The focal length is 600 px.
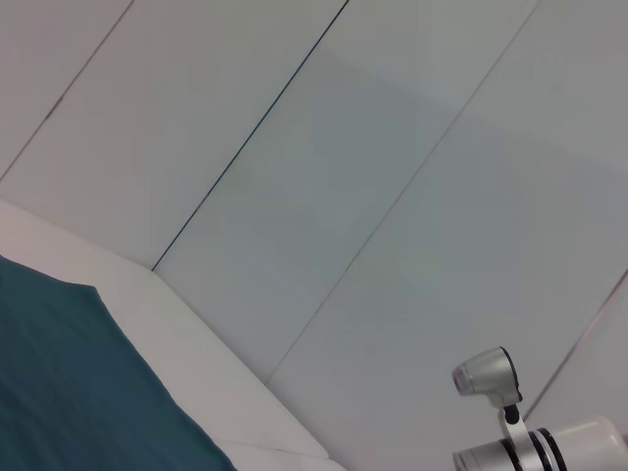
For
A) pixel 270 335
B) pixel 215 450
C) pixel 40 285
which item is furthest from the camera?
pixel 270 335

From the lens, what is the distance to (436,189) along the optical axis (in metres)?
1.017

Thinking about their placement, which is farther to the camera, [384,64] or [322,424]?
[384,64]

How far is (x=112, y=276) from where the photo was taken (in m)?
1.001

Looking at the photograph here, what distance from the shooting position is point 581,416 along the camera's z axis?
2.638ft

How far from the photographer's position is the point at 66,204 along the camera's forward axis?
1.048m

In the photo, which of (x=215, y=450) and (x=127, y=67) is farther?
(x=127, y=67)

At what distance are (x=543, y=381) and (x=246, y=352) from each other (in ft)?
1.649

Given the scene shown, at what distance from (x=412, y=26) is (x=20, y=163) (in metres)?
0.735

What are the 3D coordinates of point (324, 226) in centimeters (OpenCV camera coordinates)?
(3.1, -2.4, 110.0)

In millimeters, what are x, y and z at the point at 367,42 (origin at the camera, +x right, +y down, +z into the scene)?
(117, -385, 1174)

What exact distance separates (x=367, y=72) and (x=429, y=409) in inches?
24.98

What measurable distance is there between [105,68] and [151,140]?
160 mm

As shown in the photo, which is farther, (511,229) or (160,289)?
(160,289)

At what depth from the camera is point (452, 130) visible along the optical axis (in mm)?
1036

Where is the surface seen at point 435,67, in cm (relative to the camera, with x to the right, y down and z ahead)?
(23.1, -31.2, 108.9)

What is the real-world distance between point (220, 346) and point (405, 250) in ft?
1.203

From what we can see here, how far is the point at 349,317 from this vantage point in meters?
1.019

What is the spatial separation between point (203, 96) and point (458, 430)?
2.399 feet

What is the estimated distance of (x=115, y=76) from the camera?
0.999 metres

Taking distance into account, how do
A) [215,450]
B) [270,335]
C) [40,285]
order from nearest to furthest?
[215,450] → [40,285] → [270,335]

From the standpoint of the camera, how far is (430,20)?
3.678 feet

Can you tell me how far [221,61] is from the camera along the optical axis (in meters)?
1.119
